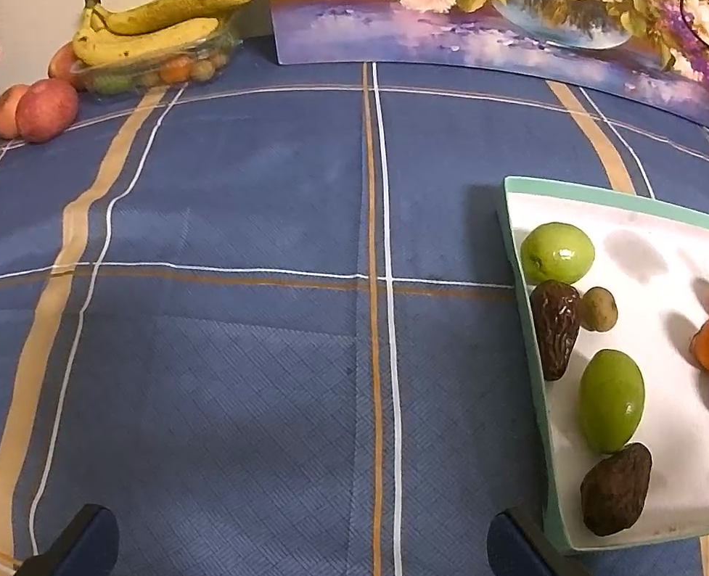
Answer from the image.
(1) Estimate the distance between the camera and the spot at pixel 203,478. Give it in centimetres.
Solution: 19.8
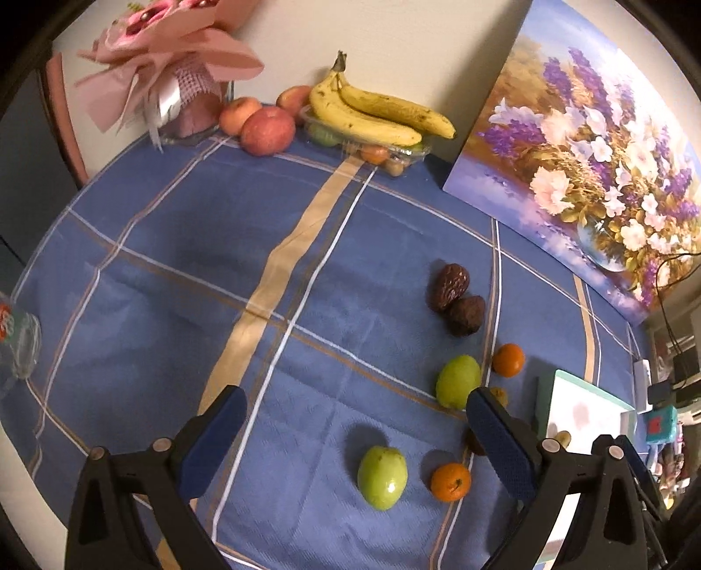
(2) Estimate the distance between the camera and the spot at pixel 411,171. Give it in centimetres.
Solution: 36.5
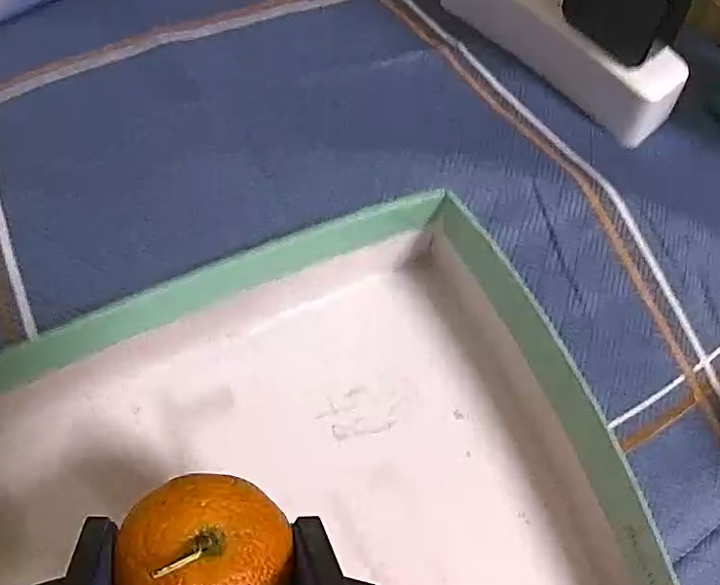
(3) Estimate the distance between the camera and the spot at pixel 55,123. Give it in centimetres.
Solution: 20.7
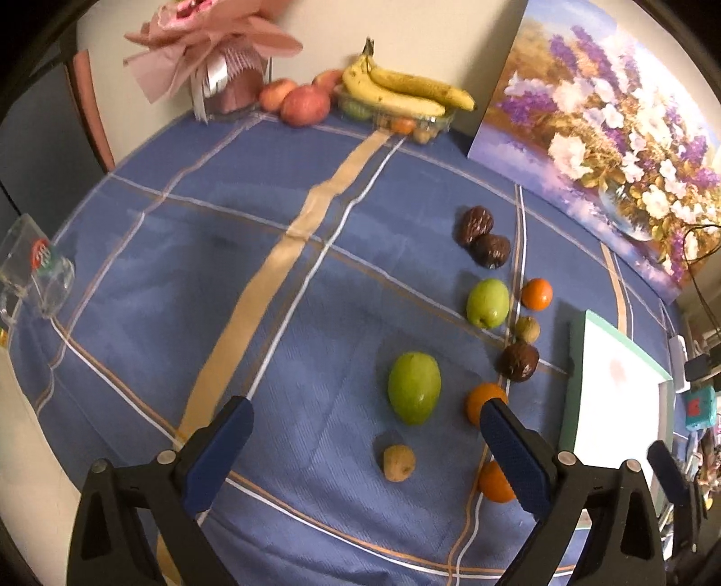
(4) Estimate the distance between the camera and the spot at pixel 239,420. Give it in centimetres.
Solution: 9.1
